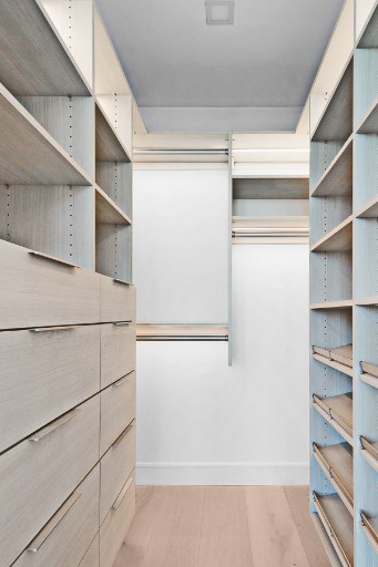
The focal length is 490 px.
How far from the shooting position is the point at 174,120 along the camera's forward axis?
3.36 metres

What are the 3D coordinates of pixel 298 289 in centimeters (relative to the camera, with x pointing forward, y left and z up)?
(318, -72, -4)

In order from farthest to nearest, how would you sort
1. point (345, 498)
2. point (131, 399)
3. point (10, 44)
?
point (131, 399), point (345, 498), point (10, 44)

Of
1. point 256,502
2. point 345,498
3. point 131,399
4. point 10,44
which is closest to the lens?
point 10,44

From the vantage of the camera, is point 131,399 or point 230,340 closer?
point 131,399

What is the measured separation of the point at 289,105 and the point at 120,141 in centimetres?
152

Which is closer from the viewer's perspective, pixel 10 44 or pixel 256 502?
pixel 10 44

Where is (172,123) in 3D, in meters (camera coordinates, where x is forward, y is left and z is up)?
(3.35, 0.11, 1.06)

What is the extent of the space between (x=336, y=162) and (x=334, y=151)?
24.7 inches

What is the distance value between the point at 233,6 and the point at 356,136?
3.60 feet

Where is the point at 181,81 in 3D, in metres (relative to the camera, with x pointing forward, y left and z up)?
(3.01, 0.04, 1.20)

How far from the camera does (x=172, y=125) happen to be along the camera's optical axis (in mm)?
3354

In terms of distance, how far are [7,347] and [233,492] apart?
7.83ft

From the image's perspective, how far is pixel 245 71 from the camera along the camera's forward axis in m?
2.86

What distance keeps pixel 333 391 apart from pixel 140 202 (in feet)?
5.48

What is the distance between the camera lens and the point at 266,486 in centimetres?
303

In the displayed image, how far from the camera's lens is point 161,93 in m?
3.17

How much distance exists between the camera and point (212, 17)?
93.9 inches

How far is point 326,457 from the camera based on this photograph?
2190mm

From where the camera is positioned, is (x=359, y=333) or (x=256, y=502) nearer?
(x=359, y=333)

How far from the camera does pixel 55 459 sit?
1.22 metres

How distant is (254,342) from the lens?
10.4ft

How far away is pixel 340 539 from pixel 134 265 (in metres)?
1.95
